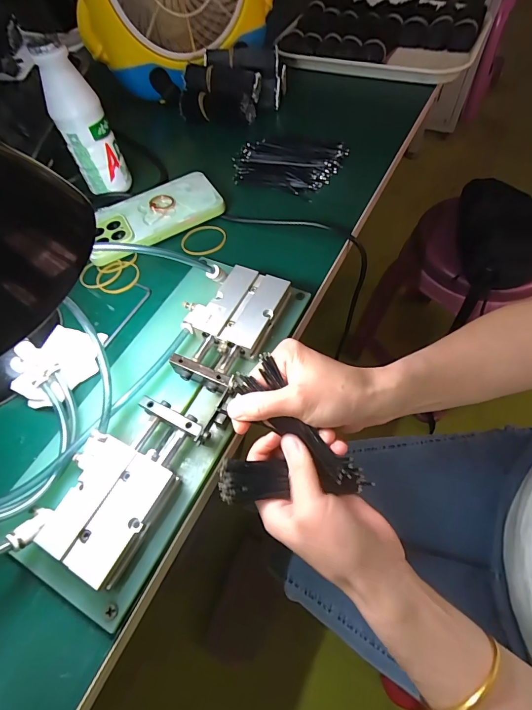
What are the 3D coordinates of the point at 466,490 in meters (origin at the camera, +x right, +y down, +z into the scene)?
(0.244, 0.165, 0.448)

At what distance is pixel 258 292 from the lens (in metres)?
0.31

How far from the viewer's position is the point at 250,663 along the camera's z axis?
779 millimetres

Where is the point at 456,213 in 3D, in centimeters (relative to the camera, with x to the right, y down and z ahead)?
(39.3, -29.2, 75.8)

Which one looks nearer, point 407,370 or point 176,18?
point 407,370

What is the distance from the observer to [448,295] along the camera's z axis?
29.46 inches

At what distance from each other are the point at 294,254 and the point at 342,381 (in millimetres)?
171

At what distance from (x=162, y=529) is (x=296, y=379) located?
0.437ft

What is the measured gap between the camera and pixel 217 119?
1.663ft

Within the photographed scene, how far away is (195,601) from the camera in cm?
80.2

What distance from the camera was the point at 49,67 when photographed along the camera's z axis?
1.103 ft

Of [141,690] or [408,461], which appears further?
[141,690]

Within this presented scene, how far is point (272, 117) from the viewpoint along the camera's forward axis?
52.7cm

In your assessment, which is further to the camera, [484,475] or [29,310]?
[484,475]

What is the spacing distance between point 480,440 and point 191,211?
448 mm

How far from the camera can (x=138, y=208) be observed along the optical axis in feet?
1.33

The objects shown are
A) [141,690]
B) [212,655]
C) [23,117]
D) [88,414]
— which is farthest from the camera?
[212,655]

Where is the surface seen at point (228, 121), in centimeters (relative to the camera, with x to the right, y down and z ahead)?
(-5.1, -31.9, 50.2)

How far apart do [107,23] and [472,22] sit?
1.685 ft

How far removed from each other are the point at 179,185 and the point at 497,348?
1.188 feet

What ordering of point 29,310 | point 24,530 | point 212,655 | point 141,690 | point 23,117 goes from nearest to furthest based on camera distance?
point 29,310 → point 24,530 → point 23,117 → point 141,690 → point 212,655

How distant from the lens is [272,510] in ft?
0.82

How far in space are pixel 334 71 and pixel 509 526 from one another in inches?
25.44
